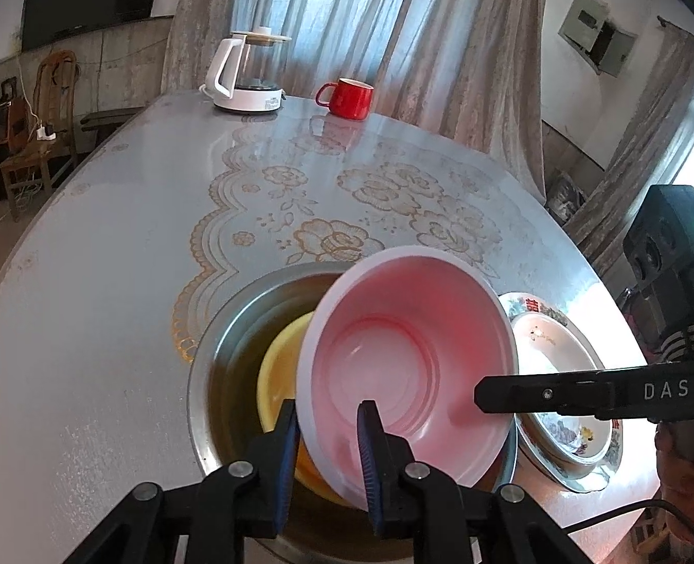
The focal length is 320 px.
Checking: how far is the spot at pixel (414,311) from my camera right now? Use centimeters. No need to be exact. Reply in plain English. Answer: Estimated at 16 centimeters.
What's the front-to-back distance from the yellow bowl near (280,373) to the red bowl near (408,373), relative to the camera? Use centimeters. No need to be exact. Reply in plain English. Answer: My estimate is 2 centimeters.
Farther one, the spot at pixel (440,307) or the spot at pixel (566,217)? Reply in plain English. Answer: The spot at pixel (566,217) is further away.
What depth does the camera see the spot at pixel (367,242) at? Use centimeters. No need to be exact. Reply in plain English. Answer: The camera is 32 centimeters from the spot at pixel (367,242).
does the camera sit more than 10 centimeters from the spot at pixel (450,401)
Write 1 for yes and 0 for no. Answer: 1
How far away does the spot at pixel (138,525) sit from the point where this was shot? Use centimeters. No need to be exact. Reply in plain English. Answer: The spot at pixel (138,525) sits about 4 centimeters away.
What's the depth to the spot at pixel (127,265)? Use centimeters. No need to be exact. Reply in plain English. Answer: I'd estimate 21 centimeters.
